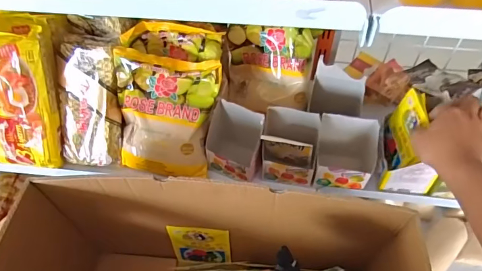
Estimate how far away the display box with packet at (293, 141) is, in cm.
61.8
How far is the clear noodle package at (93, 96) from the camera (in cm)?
63.4
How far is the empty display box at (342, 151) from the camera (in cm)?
62.1
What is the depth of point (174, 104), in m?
0.596
